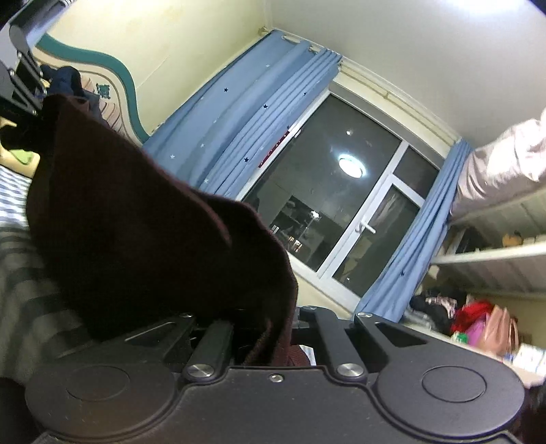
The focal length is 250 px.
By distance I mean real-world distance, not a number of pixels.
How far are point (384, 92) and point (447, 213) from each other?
3.755 feet

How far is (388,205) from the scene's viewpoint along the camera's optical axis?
180.4 centimetres

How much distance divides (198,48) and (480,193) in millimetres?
2218

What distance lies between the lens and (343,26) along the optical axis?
1.422 meters

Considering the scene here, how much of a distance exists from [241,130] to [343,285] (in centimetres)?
128.9

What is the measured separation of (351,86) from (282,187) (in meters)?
1.093

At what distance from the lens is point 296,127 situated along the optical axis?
192.4cm

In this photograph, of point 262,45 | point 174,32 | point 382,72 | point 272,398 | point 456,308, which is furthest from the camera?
point 262,45

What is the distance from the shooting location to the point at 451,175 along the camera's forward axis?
149.3 centimetres

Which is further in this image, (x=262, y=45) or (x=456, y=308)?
(x=262, y=45)

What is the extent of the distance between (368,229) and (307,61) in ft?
4.903

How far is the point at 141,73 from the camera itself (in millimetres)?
1291

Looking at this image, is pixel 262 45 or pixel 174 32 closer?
pixel 174 32

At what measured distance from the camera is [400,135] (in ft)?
6.149

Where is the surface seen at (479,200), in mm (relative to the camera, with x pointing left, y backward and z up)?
(-1194, -1141, 208)

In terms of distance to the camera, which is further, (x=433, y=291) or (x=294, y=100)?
(x=294, y=100)

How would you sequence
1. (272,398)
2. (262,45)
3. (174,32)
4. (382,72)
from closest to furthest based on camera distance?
1. (272,398)
2. (174,32)
3. (382,72)
4. (262,45)

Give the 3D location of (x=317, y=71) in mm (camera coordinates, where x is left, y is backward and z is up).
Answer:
(-333, -1715, 1315)

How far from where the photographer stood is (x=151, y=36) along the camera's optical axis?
112.2 cm

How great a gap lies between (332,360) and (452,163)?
6.676 feet

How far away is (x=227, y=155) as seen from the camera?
1628 millimetres

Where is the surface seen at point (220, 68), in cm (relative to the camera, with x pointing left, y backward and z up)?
(49.0, -186.0, 147.8)

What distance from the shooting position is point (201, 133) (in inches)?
70.12
